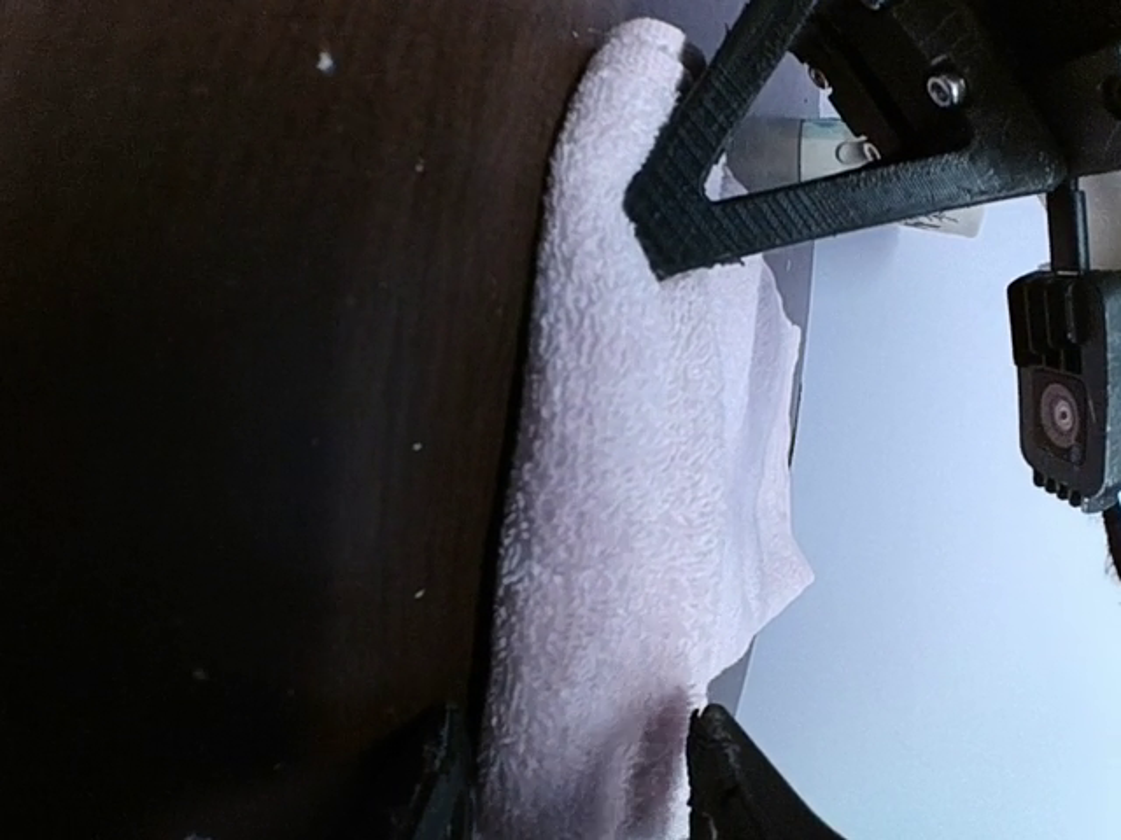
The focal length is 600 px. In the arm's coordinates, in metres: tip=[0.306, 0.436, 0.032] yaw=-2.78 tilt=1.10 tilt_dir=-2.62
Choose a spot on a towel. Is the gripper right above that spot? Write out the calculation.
Towel: at (652, 555)
Where the gripper would land: (578, 734)
Error right in the image: about 0.017 m
Error up in the image: about 0.029 m
Image right, in the arm's axes = (cos(yaw), sin(yaw)) = (cos(-2.78), sin(-2.78)) = (-0.935, -0.354)
Image up, in the arm's axes = (-sin(yaw), cos(yaw)) = (0.354, -0.935)
Move = error right * image right + error up * image up = 0.017 * (-0.935, -0.354) + 0.029 * (0.354, -0.935) = (-0.006, -0.033) m
Target = tip + move = (0.306, 0.436) + (-0.006, -0.033) = (0.300, 0.403) m
Distance to move = sqrt((-0.006)^2 + (-0.033)^2) = 0.034 m
Lined up (within 0.02 m)? 0.034 >= 0.02, so no
